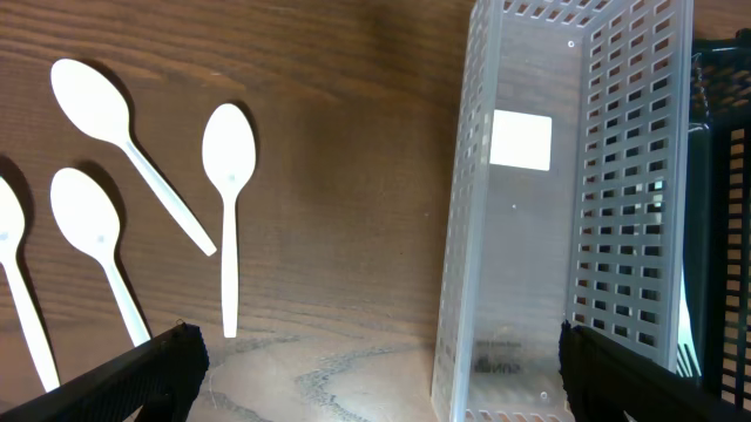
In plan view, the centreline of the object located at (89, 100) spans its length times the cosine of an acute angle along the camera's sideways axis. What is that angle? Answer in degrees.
46
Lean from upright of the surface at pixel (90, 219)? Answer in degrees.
87
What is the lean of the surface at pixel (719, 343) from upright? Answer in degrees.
46
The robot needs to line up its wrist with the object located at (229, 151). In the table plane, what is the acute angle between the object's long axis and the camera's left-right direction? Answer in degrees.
89
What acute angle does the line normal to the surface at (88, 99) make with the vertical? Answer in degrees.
5
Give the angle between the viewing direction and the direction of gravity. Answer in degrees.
7
